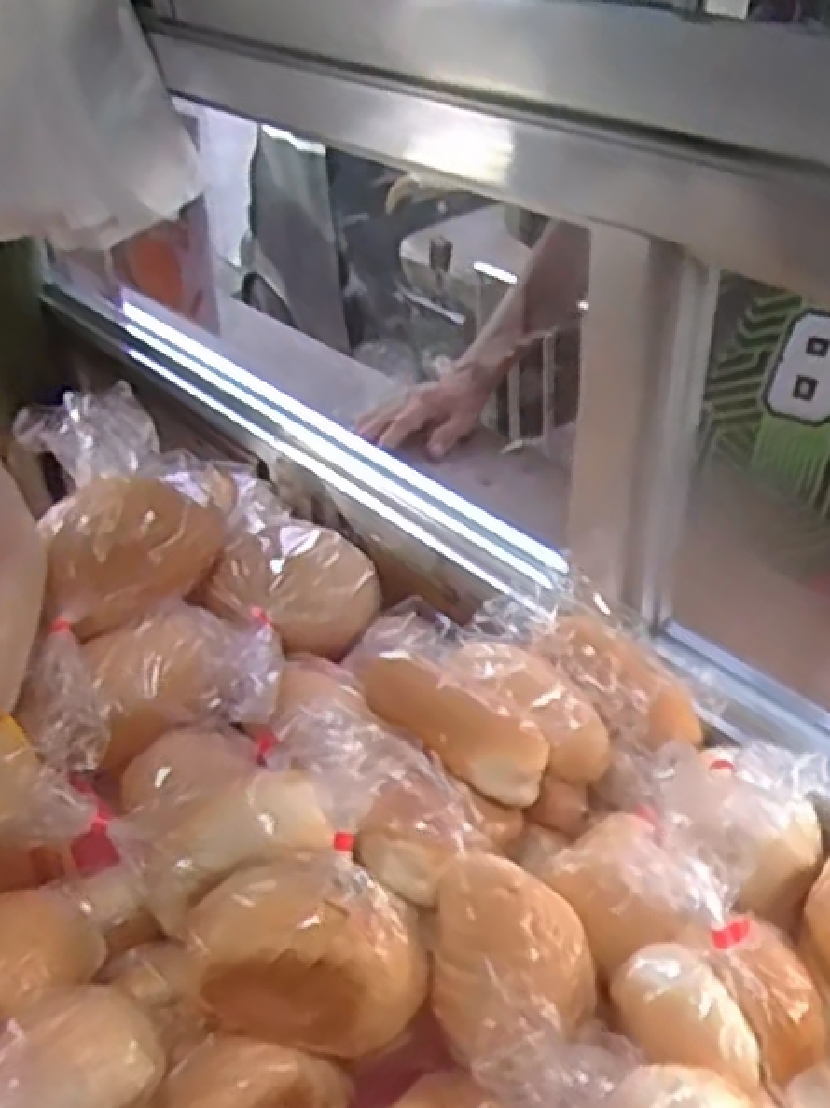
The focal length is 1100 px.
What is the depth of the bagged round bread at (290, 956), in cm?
57.6
